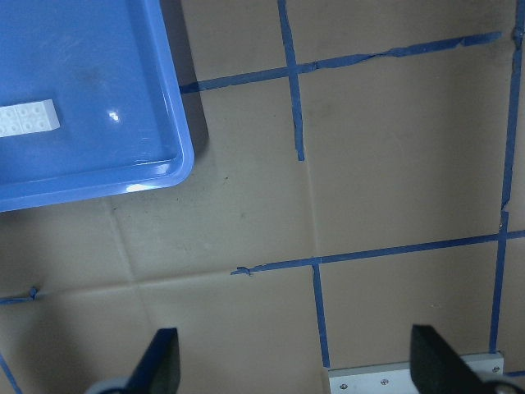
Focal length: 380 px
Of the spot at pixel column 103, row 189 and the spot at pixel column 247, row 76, the spot at pixel column 103, row 189 is higher.
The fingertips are 0.303 meters off the table.
